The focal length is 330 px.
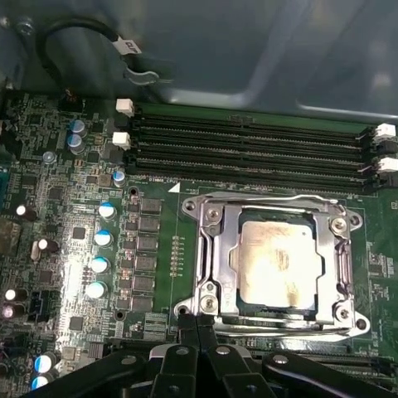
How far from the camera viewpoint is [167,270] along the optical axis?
173mm

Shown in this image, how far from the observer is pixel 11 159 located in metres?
0.175

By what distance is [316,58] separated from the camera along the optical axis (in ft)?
0.528

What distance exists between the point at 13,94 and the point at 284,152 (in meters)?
0.165

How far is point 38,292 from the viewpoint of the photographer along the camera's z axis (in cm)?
15.4

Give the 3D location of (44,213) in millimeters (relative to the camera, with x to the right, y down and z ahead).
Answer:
(-84, 8, 173)

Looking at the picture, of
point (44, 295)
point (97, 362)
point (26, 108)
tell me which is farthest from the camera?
point (26, 108)

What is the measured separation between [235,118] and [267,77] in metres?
0.031

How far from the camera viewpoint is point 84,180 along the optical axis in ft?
0.592

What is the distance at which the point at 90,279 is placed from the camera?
0.167m

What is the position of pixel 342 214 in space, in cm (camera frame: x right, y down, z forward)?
(7.9, 0.9, 18.9)

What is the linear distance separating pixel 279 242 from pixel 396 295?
72mm

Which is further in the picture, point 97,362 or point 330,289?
point 330,289

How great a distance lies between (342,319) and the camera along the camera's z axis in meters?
0.170

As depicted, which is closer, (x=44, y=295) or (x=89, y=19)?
(x=89, y=19)

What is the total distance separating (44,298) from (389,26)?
19.7cm

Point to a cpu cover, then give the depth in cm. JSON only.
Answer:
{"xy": [275, 309], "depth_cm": 17.2}

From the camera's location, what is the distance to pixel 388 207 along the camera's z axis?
0.198 metres
